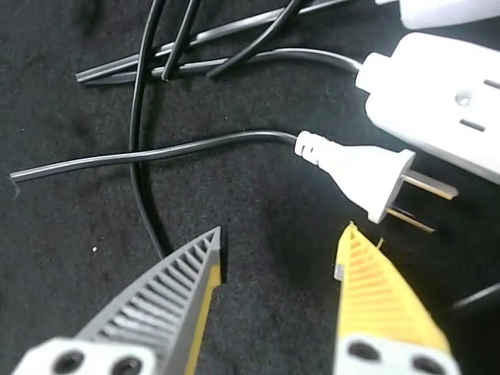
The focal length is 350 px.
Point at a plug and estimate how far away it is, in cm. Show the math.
Pixel: (370, 173)
Endpoints: (368, 214), (380, 148)
Size in pixels = sqrt((380 - 368)^2 + (214 - 148)^2) = 67 px
Real size ≈ 2.2 cm
Distance from the camera = focal length * real size / size in pixels = 350 * 2.2 / 67 = 11.5 cm
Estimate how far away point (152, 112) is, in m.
0.160
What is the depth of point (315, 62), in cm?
13.5
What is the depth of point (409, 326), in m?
0.081
